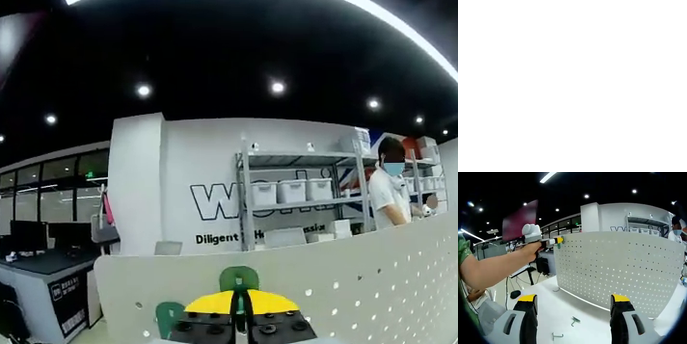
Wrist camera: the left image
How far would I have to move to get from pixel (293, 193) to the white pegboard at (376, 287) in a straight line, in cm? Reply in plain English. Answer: A straight line from pixel (293, 193) to the white pegboard at (376, 287) would be 203.8 cm long.
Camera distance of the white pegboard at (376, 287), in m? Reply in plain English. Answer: In this image, the depth of the white pegboard at (376, 287) is roughly 0.128 m.
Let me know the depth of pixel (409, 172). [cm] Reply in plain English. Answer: In this image, the depth of pixel (409, 172) is roughly 279.9 cm.
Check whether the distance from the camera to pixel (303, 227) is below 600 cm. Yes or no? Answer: Yes
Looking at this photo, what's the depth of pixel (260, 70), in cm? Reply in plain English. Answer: In camera coordinates, pixel (260, 70) has a depth of 237.7 cm.
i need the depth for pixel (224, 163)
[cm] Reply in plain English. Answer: The range from the camera to pixel (224, 163) is 270.7 cm.
